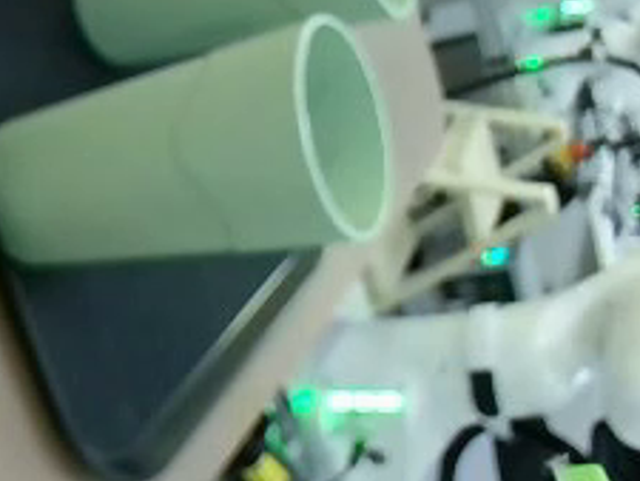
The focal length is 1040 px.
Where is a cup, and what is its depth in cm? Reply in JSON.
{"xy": [240, 149], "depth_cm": 36.9}
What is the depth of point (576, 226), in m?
2.521
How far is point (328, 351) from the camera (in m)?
1.033
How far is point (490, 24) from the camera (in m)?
2.495
